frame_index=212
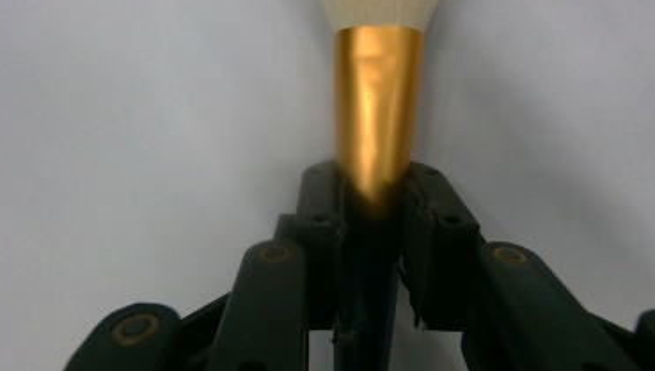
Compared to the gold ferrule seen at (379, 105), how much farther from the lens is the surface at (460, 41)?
1.0 inches.
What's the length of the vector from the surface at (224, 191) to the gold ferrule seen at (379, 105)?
2.1 inches.
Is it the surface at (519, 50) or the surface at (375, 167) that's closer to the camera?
The surface at (375, 167).
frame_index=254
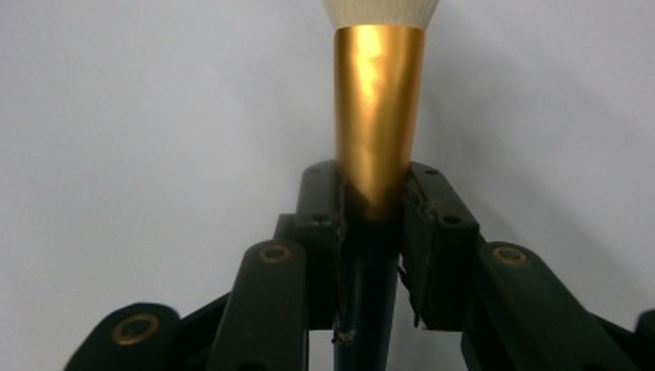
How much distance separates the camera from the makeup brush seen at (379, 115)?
3.3 inches.
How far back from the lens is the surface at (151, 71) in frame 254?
6.9 inches.
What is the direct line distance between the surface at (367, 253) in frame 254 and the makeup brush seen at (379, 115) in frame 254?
1.3 inches.
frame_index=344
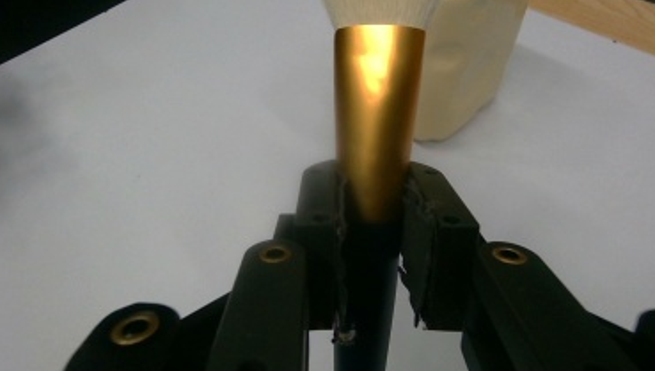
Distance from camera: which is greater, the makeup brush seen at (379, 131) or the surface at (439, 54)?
The surface at (439, 54).
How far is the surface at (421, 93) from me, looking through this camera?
8.6 inches.
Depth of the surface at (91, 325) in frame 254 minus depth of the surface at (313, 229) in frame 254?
3.3 inches.
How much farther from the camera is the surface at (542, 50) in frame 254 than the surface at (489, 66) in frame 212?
1.8 inches.
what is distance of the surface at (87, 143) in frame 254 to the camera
6.8 inches.
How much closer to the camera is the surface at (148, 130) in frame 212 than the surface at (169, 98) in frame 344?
8.1 inches.
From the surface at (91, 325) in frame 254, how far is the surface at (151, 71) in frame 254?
4.4 inches.
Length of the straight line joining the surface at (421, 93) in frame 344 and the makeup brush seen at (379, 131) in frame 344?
5.7 inches.
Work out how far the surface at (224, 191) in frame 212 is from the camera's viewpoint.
4.4 inches.
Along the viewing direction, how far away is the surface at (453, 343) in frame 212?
4.7 inches.
